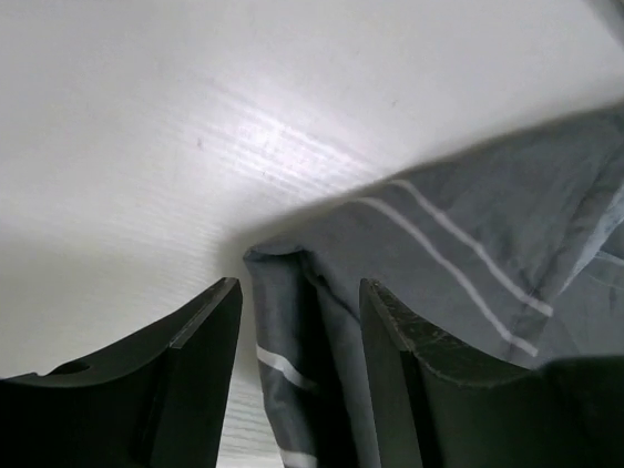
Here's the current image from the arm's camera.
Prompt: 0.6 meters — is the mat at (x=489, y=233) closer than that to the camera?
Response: Yep.

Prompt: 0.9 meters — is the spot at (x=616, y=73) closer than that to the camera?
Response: Yep.

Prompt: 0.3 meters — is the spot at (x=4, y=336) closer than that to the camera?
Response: Yep.

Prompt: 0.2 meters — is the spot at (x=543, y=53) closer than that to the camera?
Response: Nope.

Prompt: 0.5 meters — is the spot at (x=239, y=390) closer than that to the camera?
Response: Yep.

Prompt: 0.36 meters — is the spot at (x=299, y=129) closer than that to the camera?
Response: Yep.

